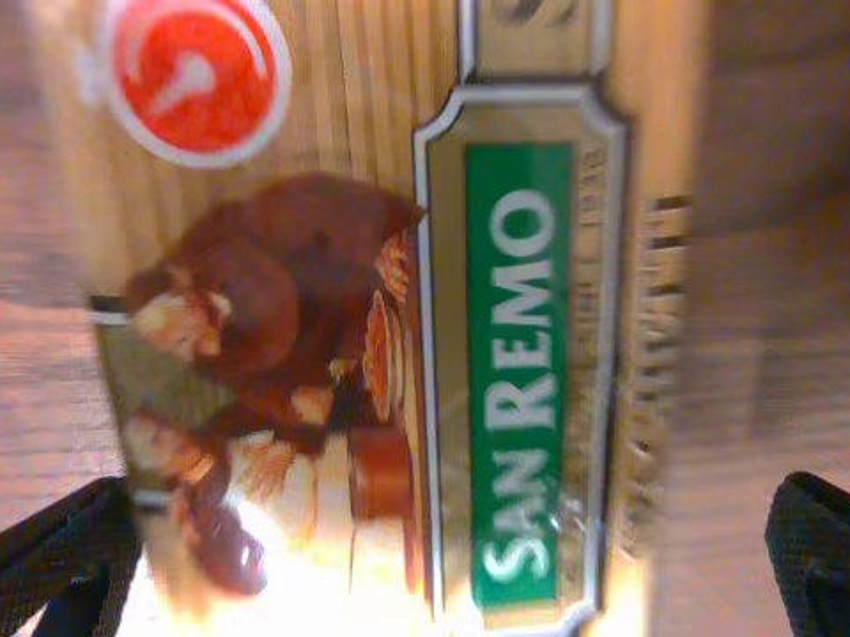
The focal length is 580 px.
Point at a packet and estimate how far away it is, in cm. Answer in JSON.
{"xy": [378, 176], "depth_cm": 6.6}
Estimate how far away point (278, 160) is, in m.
0.07
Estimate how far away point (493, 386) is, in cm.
7.4
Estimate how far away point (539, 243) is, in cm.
6.9
